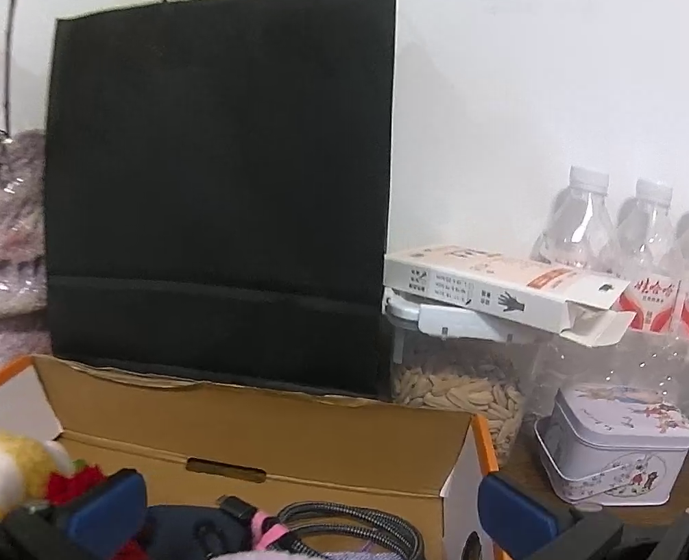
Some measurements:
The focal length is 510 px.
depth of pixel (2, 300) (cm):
33
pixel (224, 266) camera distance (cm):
32
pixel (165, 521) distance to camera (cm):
23
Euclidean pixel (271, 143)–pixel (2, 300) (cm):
24
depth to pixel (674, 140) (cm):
37
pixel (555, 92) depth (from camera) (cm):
37
